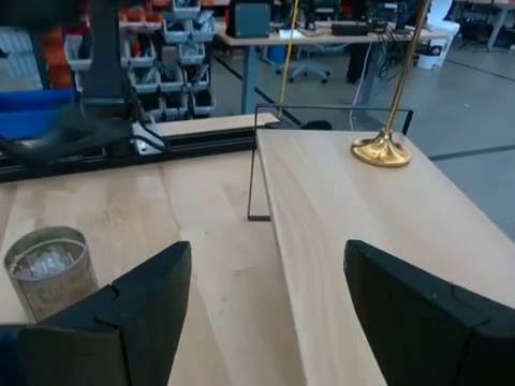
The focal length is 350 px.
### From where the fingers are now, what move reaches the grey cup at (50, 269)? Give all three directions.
18.3 cm left, 12.7 cm down, 18.6 cm forward.

